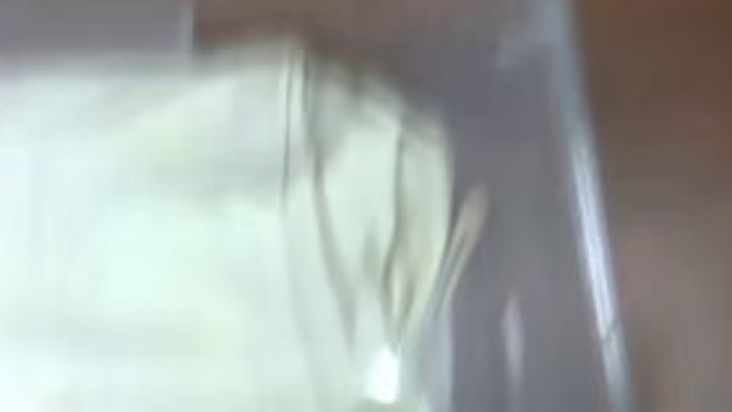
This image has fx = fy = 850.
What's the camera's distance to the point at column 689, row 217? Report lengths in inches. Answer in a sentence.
From the lens, the point at column 689, row 217 is about 14.9 inches away.
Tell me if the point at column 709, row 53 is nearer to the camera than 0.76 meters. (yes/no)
yes
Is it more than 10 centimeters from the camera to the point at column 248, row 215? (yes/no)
yes
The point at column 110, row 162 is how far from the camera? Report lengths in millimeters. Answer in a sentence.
Along the camera's viewing axis, the point at column 110, row 162 is 185 millimeters out.
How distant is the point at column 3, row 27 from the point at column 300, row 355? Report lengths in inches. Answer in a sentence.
The vector from the point at column 300, row 355 to the point at column 3, row 27 has a length of 7.7 inches.
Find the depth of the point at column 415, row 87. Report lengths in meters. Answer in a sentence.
The point at column 415, row 87 appears at a camera distance of 0.353 meters.
